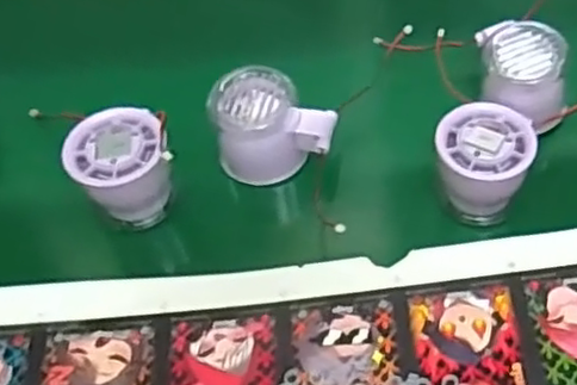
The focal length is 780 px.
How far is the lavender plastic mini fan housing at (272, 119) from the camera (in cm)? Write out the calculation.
Edge pixels: (209, 117), (338, 117)
Actual size ≈ 8.3 cm
Apparent size = 338 − 209 = 129 px
Distance from the camera = focal length × actual size ÷ apparent size = 780 × 8.3 ÷ 129 = 50.2 cm
